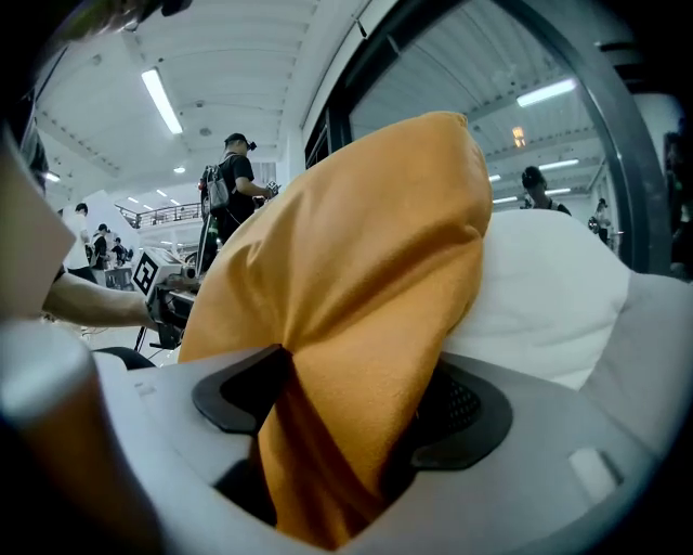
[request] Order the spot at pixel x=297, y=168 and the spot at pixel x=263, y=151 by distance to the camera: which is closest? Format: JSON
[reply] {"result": "spot at pixel x=297, y=168"}
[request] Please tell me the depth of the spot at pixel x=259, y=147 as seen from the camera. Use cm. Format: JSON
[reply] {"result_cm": 261}
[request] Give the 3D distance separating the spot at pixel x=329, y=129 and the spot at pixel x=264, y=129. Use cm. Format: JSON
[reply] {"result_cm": 192}
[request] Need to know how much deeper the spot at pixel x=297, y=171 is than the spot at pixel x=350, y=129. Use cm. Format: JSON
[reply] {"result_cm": 69}
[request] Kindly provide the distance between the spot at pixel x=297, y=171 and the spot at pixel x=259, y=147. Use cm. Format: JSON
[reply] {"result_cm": 165}
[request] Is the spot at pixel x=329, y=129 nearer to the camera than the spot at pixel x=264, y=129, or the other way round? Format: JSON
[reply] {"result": "spot at pixel x=329, y=129"}
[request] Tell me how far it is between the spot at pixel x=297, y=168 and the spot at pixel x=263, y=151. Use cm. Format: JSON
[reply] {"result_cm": 155}
